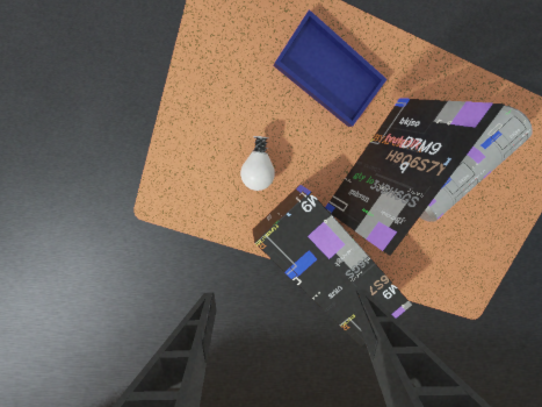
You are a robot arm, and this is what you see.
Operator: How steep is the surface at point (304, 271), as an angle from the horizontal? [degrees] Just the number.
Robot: 0
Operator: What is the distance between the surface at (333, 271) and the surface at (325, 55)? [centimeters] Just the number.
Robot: 22.9
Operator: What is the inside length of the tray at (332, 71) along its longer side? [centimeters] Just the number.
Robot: 9.7
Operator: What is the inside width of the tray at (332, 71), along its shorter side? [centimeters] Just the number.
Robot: 5.0
